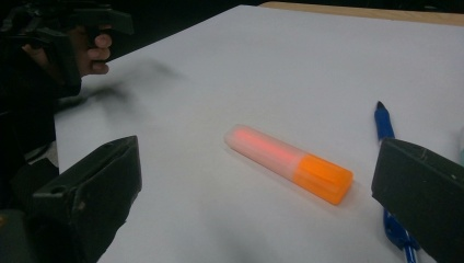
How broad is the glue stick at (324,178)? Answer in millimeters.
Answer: 26 millimeters.
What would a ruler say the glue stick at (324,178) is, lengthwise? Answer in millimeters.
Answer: 115 millimeters.
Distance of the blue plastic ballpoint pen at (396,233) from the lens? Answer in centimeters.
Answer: 14.0 centimeters.
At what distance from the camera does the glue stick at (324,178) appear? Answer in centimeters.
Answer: 16.6 centimeters.
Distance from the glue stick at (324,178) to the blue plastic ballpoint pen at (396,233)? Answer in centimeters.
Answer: 5.1 centimeters.
